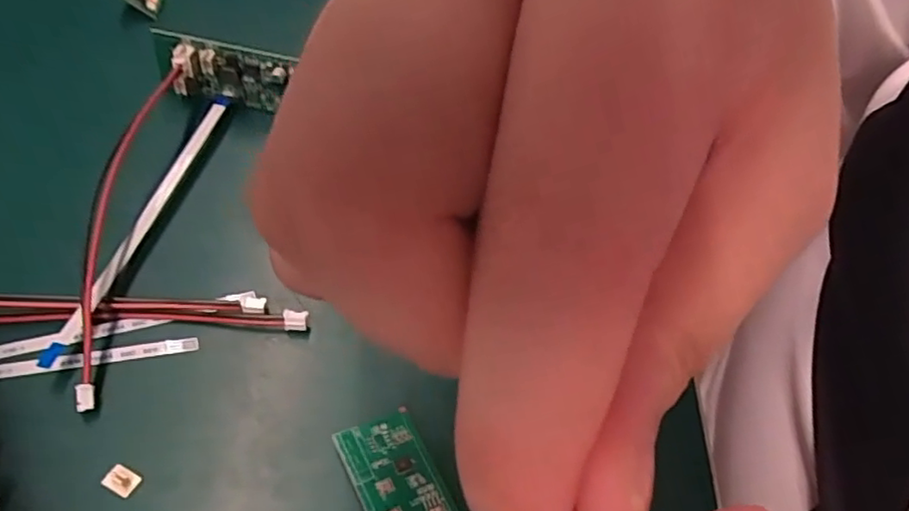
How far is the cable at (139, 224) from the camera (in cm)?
19.5
